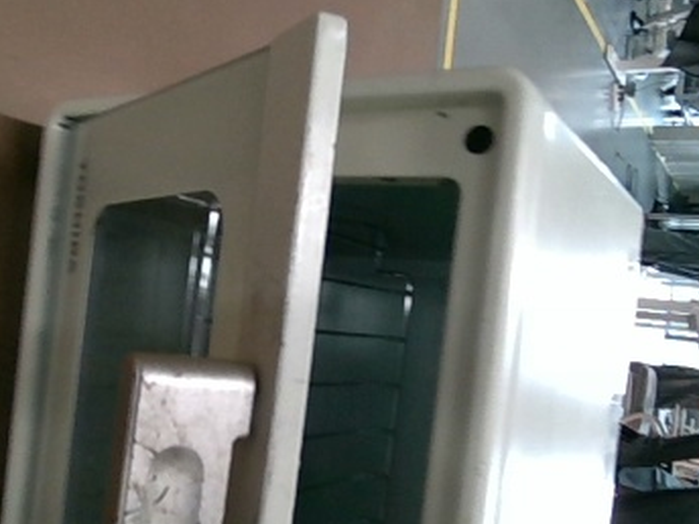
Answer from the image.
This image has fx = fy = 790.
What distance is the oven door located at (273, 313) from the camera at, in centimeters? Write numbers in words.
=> Sixteen centimetres
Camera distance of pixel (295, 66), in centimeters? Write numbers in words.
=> Seventeen centimetres
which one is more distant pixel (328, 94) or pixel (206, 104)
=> Pixel (206, 104)
